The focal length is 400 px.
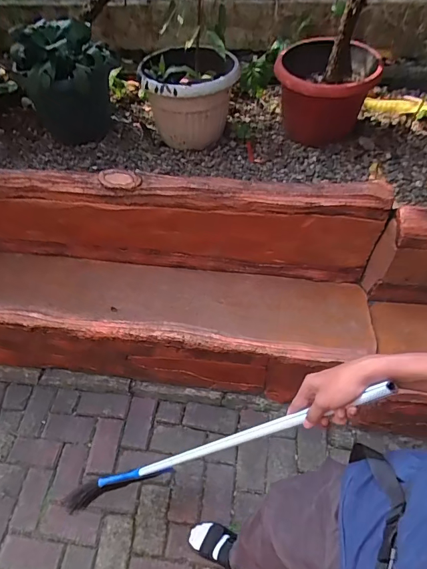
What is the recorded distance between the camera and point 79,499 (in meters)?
1.042

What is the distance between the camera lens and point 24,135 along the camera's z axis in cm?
185.9

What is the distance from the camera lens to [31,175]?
1428mm

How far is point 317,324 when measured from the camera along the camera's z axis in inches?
56.87

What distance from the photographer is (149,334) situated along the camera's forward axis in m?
1.427

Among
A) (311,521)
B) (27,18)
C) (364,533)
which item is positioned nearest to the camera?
(364,533)

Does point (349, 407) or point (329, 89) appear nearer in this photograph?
point (349, 407)

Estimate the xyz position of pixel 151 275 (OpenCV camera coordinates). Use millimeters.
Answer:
(-256, -34, 1619)

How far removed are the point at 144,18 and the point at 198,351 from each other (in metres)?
1.719

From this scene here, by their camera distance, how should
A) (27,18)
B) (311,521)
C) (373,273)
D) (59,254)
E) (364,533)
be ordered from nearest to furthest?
(364,533) → (311,521) → (373,273) → (59,254) → (27,18)

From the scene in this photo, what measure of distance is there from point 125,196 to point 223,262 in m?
0.453

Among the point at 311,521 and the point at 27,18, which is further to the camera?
the point at 27,18

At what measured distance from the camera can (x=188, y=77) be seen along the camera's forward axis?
1582 millimetres

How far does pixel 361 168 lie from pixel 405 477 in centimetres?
142.7

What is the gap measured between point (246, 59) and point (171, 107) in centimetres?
78.7

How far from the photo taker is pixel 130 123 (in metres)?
1.873

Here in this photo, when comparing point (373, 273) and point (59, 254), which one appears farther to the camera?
point (59, 254)

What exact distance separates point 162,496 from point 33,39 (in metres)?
1.706

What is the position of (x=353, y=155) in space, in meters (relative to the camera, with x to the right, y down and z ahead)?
(0.559, -0.513, 1.669)

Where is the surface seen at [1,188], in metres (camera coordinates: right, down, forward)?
(-0.785, -0.351, 1.453)

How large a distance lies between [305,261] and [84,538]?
1.248 meters

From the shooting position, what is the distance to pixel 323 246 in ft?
4.783

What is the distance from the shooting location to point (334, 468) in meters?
0.559
